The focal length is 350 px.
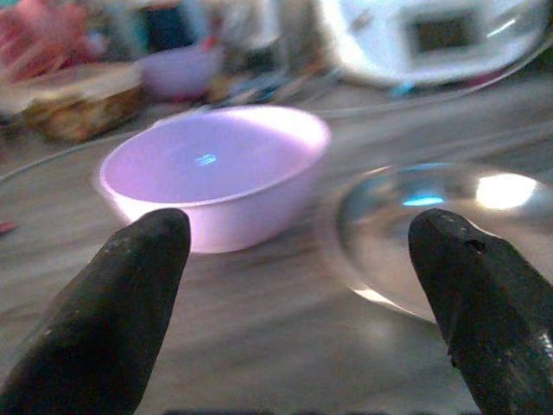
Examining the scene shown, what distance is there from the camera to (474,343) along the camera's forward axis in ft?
0.230

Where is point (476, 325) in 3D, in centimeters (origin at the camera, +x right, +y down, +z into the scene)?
(3.9, 2.4, 6.9)

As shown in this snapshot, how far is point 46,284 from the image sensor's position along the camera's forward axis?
22.4cm

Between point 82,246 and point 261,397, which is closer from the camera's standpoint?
point 261,397

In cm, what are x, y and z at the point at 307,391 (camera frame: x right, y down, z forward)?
(1.1, 8.1, 15.3)

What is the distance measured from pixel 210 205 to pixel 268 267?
6.1cm

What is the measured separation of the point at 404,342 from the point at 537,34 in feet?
1.631

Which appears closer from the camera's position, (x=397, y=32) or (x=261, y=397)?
(x=261, y=397)

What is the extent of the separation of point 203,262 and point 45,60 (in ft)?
1.372

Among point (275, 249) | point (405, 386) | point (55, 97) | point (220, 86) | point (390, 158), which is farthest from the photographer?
point (220, 86)

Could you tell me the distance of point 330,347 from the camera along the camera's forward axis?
0.555ft

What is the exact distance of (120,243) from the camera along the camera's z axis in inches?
2.85

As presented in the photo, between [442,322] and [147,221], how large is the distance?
7.4cm

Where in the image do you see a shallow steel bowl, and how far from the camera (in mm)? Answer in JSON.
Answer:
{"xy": [384, 238], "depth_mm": 215}

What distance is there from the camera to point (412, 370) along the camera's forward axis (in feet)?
0.512

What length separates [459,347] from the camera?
0.076 meters

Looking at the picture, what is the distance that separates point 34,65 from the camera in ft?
1.479

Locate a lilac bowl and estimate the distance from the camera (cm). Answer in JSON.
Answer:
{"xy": [216, 173], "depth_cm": 27.7}

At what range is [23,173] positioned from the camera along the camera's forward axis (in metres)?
0.370
